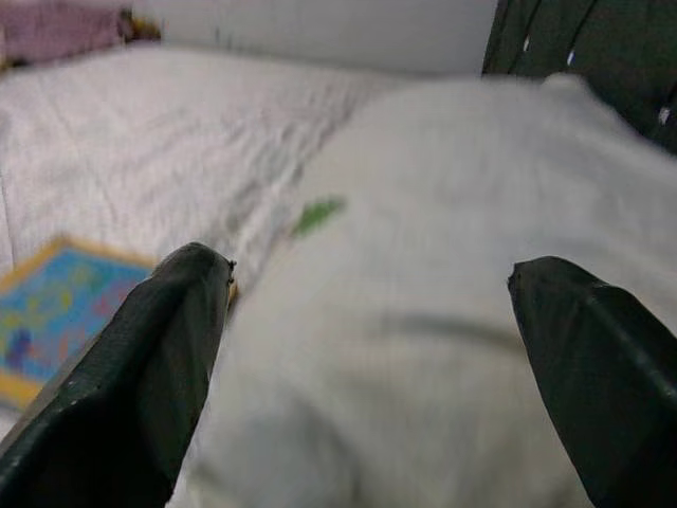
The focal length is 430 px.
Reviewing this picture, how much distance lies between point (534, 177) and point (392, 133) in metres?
0.12

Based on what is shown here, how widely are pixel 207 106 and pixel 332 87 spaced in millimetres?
377

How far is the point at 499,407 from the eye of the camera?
167 millimetres

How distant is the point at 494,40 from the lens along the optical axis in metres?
1.15

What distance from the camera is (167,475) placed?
70 mm

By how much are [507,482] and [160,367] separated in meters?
0.15

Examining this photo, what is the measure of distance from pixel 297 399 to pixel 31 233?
0.40 metres

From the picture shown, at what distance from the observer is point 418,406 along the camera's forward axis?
6.97 inches

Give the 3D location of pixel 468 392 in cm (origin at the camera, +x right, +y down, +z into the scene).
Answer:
(5.2, 5.6, 17.2)

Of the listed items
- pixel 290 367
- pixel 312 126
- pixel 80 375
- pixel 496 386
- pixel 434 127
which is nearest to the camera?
pixel 80 375

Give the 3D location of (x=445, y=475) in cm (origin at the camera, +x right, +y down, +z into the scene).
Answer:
(4.3, 8.8, 17.0)

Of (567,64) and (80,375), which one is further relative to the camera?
(567,64)

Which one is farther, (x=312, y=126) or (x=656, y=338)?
(x=312, y=126)

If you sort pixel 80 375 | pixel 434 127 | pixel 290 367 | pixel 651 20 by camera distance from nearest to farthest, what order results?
pixel 80 375 → pixel 290 367 → pixel 434 127 → pixel 651 20

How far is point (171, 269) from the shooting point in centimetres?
8.3

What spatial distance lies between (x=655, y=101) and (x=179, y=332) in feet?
1.60

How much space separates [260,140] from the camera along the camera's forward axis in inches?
29.73

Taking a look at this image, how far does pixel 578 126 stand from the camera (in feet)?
0.99

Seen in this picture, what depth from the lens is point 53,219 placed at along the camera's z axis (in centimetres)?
48.0

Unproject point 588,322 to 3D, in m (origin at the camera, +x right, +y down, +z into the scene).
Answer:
(0.043, 0.012, 0.074)

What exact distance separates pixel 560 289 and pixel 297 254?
0.617ft

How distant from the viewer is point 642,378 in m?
0.06

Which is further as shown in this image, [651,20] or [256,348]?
[651,20]
